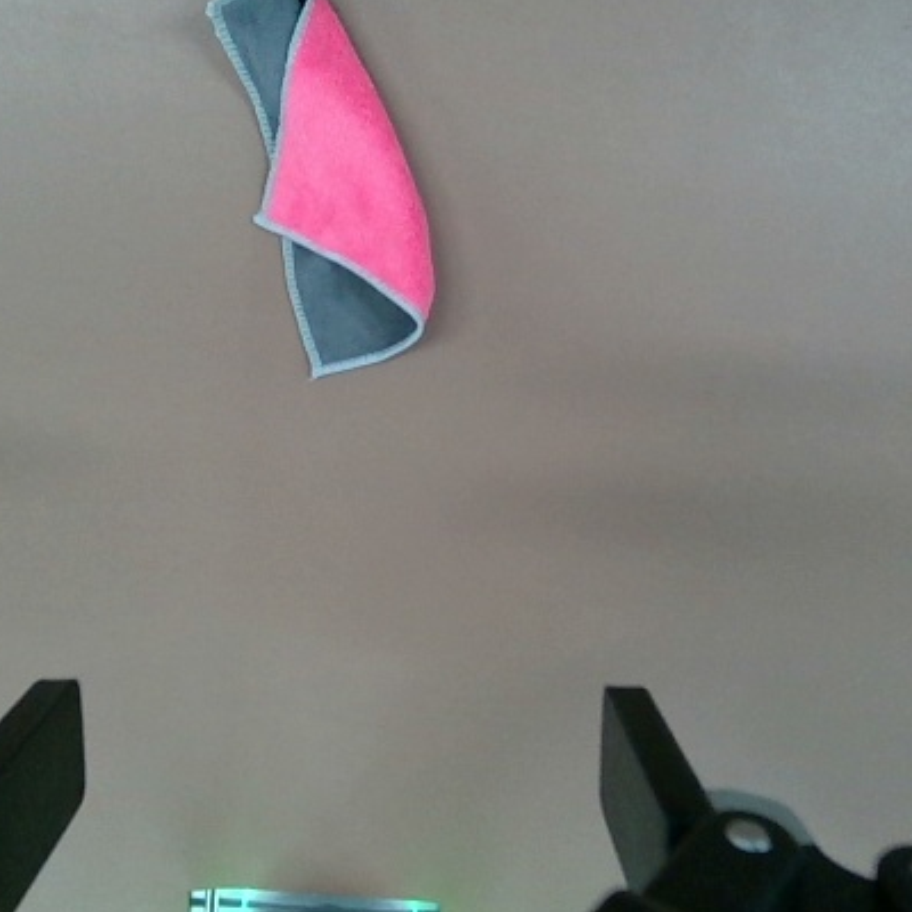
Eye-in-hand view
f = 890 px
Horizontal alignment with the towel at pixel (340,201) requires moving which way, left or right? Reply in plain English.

Left for the towel.

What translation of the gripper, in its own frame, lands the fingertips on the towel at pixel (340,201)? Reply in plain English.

The gripper should go 2.7 centimeters to the left, 12.4 centimeters up and 38.3 centimeters forward.

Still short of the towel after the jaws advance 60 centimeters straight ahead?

no

